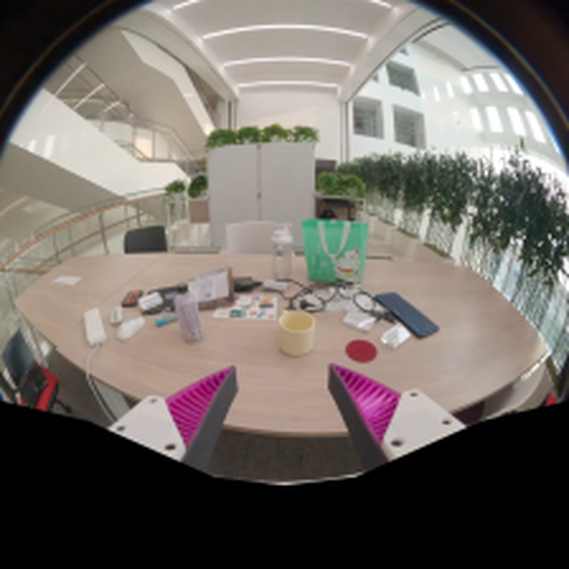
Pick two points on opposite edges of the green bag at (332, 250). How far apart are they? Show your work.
Physical size ≈ 24.2 cm
Edges: (306, 250), (364, 250)
Apparent size = 364 − 306 = 58 px
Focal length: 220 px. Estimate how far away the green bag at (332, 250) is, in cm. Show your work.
Distance = focal length × physical size ÷ apparent size = 220 × 24.2 ÷ 58 = 91.8 cm
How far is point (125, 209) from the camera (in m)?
3.639
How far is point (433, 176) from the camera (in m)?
2.448
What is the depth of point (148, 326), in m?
0.637
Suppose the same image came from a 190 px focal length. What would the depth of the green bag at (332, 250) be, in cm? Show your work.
Distance = focal length × physical size ÷ apparent size = 190 × 24.2 ÷ 58 = 79.3 cm
